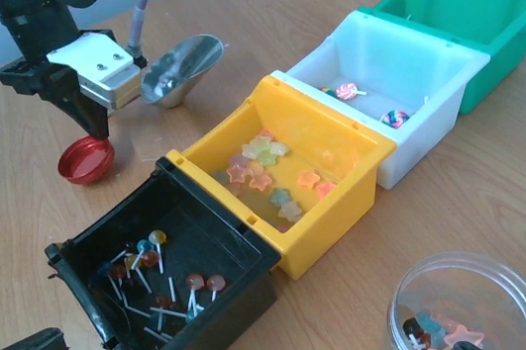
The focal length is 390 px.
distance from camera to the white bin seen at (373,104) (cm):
41.1
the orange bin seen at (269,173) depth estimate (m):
0.388
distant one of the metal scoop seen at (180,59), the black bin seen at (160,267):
metal scoop
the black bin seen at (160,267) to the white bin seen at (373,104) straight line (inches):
10.8
